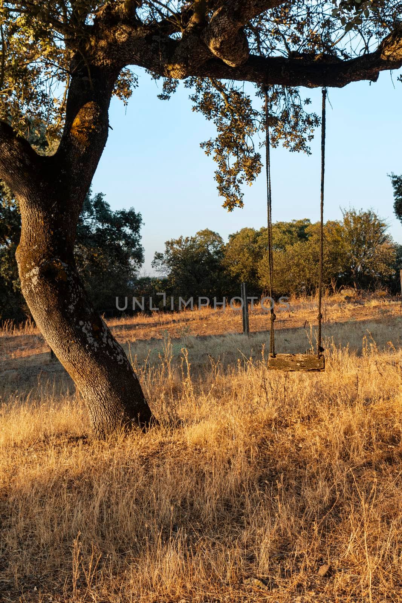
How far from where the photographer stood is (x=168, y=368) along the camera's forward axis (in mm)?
7902

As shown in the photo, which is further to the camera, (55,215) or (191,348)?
(191,348)

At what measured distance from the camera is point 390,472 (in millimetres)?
3867

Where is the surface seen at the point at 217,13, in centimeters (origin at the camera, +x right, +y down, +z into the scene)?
(17, -288, 442)

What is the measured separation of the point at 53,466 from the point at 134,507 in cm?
121

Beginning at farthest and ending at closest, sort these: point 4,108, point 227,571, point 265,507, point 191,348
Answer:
point 191,348
point 4,108
point 265,507
point 227,571

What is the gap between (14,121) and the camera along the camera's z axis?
20.1 ft

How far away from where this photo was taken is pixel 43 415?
578 centimetres

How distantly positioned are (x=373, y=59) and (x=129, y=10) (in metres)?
2.89

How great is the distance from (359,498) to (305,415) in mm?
1585

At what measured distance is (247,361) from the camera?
795 centimetres

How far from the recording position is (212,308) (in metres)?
23.6

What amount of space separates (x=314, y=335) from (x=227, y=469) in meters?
6.85

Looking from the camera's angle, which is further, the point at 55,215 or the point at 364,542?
the point at 55,215

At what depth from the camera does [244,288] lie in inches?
534

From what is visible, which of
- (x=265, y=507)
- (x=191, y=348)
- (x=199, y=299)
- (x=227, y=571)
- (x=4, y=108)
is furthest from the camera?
(x=199, y=299)

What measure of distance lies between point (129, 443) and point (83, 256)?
425 inches

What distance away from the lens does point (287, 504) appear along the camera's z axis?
338 centimetres

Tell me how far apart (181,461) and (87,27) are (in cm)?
519

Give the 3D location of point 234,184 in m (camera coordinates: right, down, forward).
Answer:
(0.58, -2.02, 7.59)

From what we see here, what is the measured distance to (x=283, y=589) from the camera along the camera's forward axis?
2.62 metres

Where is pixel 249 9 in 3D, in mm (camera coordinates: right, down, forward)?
(464, -2813, 4254)

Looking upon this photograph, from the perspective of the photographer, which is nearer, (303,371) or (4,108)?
(303,371)
